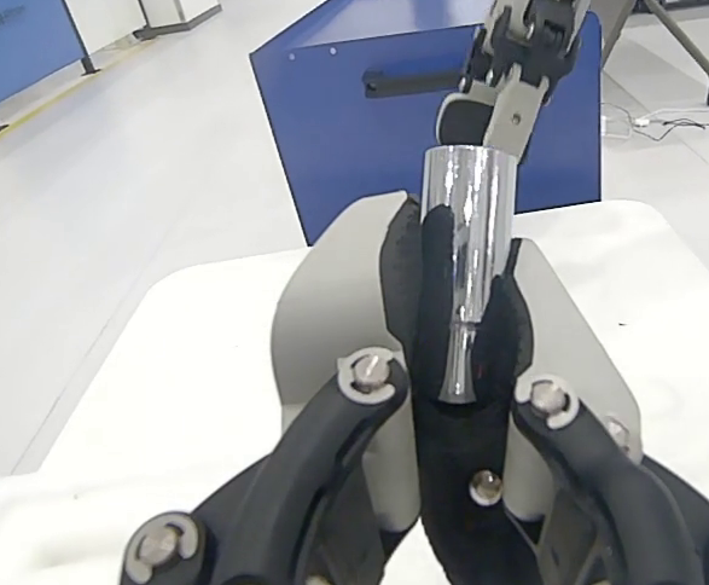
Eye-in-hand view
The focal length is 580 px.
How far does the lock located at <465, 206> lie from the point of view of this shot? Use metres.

0.120

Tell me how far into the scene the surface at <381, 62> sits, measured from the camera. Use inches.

25.9

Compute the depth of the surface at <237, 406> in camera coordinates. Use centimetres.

51.7

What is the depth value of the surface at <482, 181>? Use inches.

4.8

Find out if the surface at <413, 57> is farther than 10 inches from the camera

Yes.

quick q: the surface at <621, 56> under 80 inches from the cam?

No.

